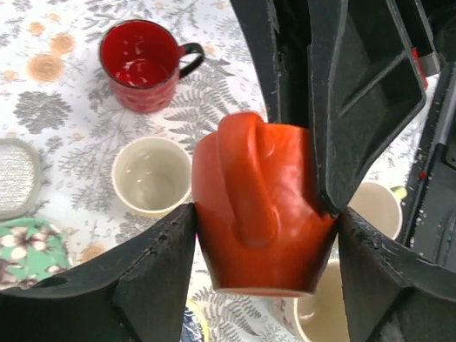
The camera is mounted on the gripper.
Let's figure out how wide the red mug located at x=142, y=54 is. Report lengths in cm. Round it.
~9 centimeters
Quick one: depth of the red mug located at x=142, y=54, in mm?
~484 millimeters
